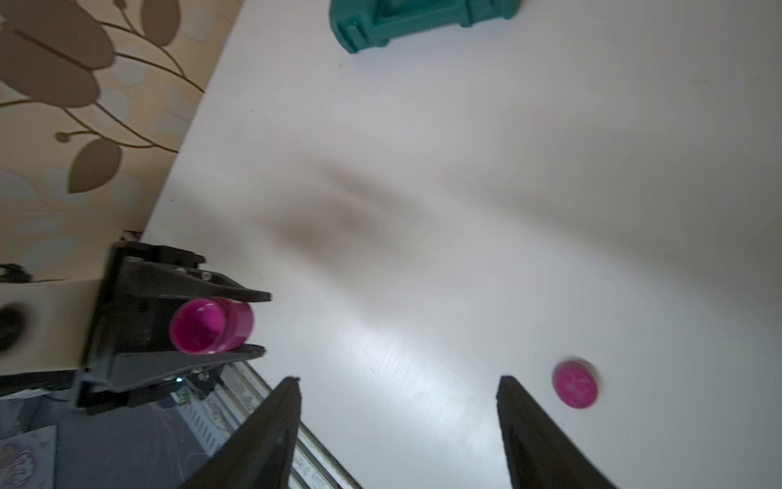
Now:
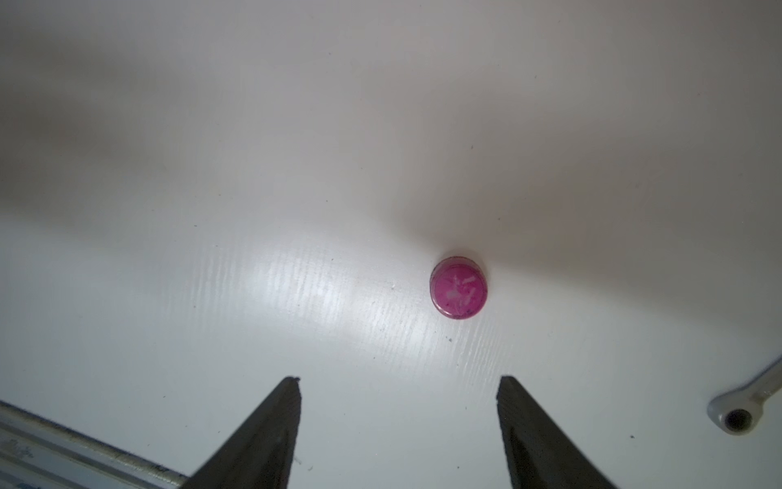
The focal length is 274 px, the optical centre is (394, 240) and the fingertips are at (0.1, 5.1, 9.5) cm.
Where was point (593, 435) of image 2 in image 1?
out of view
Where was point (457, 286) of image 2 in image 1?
[574, 382]
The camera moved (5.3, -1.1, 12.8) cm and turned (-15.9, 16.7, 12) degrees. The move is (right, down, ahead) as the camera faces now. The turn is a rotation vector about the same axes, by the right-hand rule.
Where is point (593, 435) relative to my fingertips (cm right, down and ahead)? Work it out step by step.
In image 1: out of view, so can't triangulate
Estimated depth ≈ 17.6 cm
Right of the camera ≈ 12.8 cm
Down from the camera ≈ 11.7 cm
Offset = (right, down, depth) − fingertips = (12.8, 11.7, 17.6) − (0.1, 5.1, 9.5) = (12.7, 6.6, 8.1) cm
Would the fingertips close on that exact spot? no
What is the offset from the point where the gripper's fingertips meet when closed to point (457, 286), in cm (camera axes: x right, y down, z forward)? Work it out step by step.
In image 1: (574, 382)
Lens distortion: small, but non-square pixels can throw off triangulation
Estimated depth ≈ 15.9 cm
Right of the camera ≈ 3.6 cm
Down from the camera ≈ 2.5 cm
Offset = (right, down, depth) − fingertips = (3.6, 2.5, 15.9) − (0.1, 5.1, 9.5) = (3.5, -2.6, 6.4) cm
Would the fingertips close on that exact spot? no
